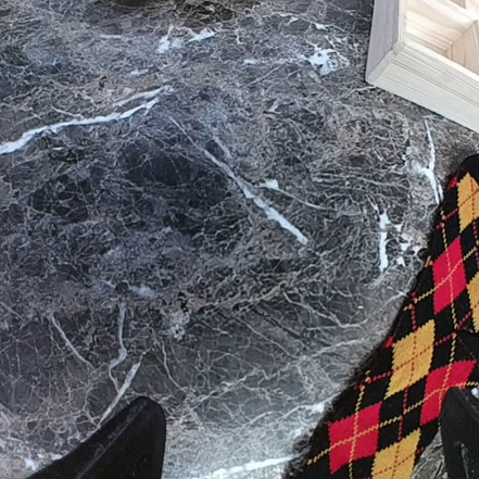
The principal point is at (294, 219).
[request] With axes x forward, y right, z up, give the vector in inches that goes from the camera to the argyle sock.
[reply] [8.0, 2.0, -5.2]
